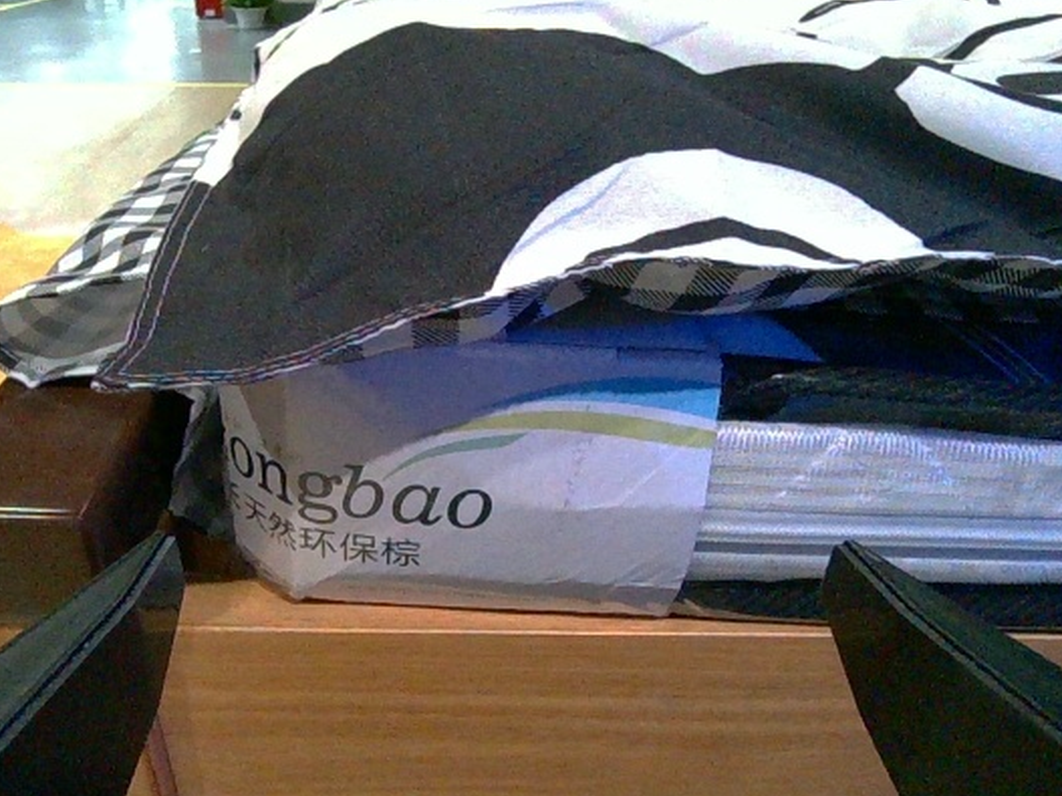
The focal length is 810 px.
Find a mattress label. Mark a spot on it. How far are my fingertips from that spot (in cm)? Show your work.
Where the fingertips would meet: pixel (497, 570), depth ≈ 10.2 cm
Mattress label: pixel (448, 490), depth ≈ 19.0 cm
Ahead = object depth - fingertip depth = 19.0 - 10.2 = 8.8 cm
Right of the fingertips ≈ -0.4 cm
Down from the fingertips ≈ 0.0 cm
Total distance = √(ahead² + right² + down²) = √(8.8² + (-0.4)² + 0.0²) = 8.8 cm
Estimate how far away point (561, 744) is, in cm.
23.2
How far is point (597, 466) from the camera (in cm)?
18.8
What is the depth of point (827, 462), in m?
0.189
